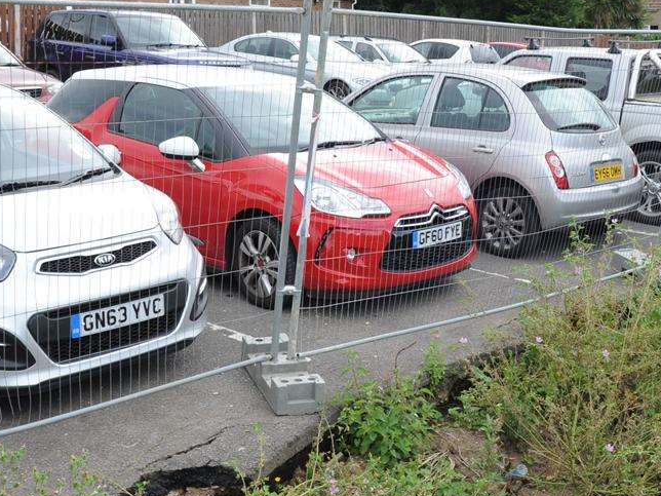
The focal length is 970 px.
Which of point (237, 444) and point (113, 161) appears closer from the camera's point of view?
point (237, 444)

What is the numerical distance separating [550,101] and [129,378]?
4.44 m

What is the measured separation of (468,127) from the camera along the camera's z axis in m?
7.80

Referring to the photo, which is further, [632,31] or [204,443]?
[632,31]

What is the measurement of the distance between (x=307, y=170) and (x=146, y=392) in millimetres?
1333

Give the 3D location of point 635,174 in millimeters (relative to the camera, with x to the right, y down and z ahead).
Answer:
(2647, -639, 8208)

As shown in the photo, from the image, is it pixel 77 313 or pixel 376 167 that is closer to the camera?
pixel 77 313

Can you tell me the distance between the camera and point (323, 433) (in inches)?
193

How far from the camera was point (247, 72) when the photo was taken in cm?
612

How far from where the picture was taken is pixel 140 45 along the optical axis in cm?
617

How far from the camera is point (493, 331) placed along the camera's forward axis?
5.69 m

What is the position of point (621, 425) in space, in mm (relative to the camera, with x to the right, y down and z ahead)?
(1482, 906, 4880)

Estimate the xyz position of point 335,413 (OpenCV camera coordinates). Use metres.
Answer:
(0.03, 0.85, 5.07)

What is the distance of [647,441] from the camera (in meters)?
4.75

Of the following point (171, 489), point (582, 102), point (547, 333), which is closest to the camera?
point (171, 489)

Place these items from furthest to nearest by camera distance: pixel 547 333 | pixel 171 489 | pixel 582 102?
pixel 582 102
pixel 547 333
pixel 171 489

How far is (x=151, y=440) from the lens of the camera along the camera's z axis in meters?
4.71

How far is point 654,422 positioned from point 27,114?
352 centimetres

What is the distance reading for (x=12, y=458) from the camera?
3487 mm

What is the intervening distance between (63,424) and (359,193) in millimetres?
2066

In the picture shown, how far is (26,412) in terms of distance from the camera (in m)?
4.78

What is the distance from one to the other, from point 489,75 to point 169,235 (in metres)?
3.80

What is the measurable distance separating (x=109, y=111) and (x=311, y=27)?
2.03m
